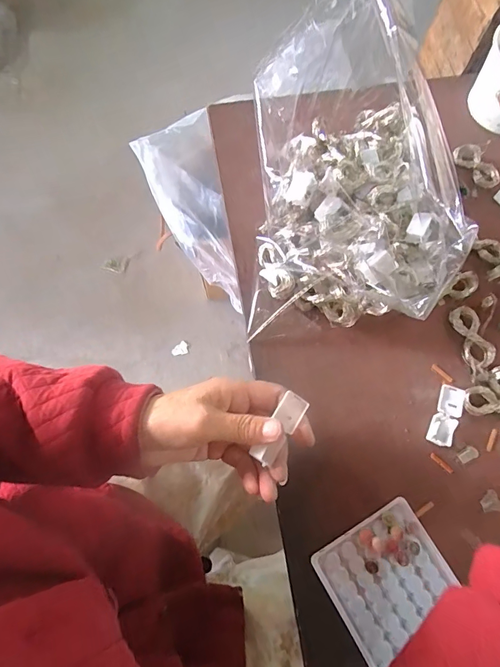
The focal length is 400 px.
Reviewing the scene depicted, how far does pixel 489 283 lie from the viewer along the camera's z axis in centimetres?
39.5

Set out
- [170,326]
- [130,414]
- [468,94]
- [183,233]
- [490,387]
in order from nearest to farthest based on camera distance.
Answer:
[130,414]
[490,387]
[468,94]
[183,233]
[170,326]

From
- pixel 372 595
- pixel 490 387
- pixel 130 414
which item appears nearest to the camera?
pixel 130 414

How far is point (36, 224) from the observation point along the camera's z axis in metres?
1.275

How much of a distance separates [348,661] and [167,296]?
3.375ft

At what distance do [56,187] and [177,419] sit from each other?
131.9cm

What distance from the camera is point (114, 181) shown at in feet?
4.164

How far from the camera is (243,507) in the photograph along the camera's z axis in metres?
0.582

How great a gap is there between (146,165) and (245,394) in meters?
0.715

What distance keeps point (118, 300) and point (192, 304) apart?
23.4 centimetres

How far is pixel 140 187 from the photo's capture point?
1196 mm

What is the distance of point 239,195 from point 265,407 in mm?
242

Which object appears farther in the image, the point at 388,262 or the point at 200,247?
the point at 200,247

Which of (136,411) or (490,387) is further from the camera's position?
(490,387)

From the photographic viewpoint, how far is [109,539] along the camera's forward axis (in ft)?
1.260

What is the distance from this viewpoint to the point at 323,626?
1.024 feet

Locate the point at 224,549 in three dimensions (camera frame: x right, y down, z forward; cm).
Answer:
(-3.6, 29.7, 54.8)

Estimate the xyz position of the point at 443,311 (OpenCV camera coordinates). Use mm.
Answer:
(194, -22, 399)

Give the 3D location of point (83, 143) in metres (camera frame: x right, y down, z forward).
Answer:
(-0.569, -0.649, 1.358)

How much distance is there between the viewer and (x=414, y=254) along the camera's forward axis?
1.289 ft

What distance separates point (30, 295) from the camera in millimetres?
1212

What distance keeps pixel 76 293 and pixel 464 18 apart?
1.308 m

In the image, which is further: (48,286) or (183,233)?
(48,286)
